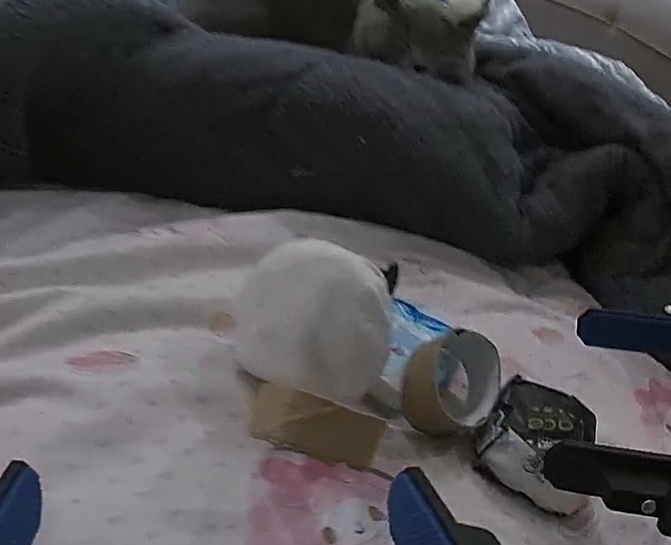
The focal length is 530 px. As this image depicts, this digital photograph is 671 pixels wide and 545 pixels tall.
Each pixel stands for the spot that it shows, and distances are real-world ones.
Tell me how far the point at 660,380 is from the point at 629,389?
0.048 metres

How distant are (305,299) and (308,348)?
18mm

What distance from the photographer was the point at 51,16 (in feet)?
0.864

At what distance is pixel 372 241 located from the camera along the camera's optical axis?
1.219 feet

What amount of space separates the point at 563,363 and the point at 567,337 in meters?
0.037

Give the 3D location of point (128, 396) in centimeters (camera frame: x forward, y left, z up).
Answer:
(19.0, 7.9, -4.8)

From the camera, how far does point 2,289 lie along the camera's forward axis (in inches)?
8.39

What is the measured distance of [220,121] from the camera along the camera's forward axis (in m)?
0.336

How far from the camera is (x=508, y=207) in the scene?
40.3 centimetres

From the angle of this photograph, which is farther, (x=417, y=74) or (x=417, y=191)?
(x=417, y=74)

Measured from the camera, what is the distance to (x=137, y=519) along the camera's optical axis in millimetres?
152

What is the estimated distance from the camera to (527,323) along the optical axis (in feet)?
1.141

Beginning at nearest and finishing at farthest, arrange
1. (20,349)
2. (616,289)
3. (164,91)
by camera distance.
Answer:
(20,349)
(164,91)
(616,289)

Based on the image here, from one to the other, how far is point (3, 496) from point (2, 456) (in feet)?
0.305

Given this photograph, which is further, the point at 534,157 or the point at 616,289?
the point at 534,157

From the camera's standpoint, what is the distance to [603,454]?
14.3cm

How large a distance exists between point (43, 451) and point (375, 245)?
0.262 m

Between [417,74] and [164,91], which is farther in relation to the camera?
[417,74]

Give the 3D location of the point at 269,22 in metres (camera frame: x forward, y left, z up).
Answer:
(0.463, 0.051, 0.237)

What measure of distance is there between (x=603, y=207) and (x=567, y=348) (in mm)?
161

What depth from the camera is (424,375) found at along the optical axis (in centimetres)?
21.8

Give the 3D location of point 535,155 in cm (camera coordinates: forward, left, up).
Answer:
(46.4, -18.9, 11.0)

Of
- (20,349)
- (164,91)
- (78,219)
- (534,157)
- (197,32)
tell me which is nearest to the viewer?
(20,349)
